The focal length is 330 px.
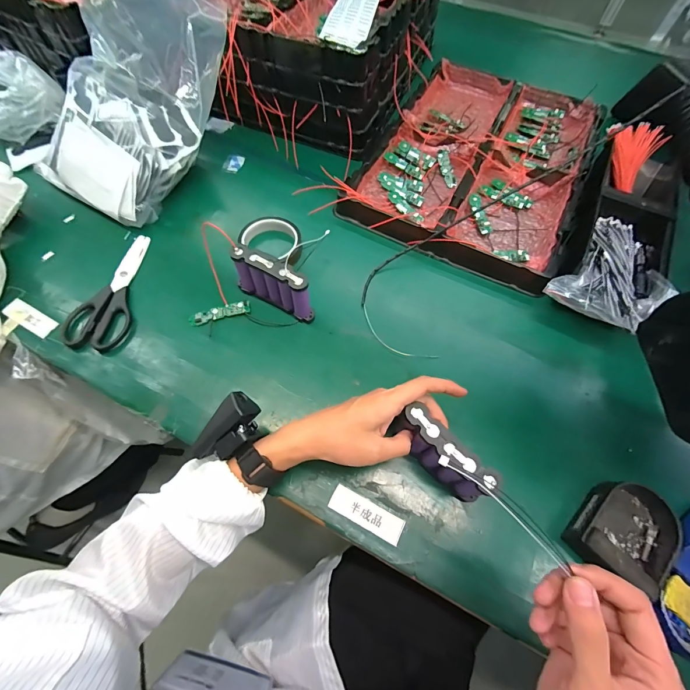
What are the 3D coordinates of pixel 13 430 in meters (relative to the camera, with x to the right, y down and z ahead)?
(-0.549, 0.142, 0.552)

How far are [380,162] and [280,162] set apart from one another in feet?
0.613

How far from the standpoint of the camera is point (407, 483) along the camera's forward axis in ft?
1.231

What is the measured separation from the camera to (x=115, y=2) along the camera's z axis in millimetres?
492

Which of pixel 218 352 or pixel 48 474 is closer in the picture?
pixel 218 352

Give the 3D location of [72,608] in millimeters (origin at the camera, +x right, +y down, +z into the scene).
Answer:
(-197, 190, 240)

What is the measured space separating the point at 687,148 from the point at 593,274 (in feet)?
1.073

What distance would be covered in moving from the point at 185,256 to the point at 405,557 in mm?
489

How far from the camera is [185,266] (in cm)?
49.2

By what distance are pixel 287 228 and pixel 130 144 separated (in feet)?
0.856

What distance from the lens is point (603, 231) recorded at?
1.638ft

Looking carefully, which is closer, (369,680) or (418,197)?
(369,680)

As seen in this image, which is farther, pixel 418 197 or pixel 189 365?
pixel 418 197

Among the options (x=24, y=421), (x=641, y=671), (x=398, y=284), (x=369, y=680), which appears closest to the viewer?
(x=641, y=671)

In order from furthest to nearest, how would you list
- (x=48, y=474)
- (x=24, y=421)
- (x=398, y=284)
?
(x=48, y=474), (x=24, y=421), (x=398, y=284)

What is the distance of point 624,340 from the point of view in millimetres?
446

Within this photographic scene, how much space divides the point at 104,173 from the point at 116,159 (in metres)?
0.031

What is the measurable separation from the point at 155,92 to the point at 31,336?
456 mm

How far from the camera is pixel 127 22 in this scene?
0.513 m

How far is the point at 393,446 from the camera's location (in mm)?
318

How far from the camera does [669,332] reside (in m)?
0.324

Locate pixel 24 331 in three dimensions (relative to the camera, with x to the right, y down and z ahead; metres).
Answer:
(-0.427, -0.018, 0.443)

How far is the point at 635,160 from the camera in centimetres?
58.4
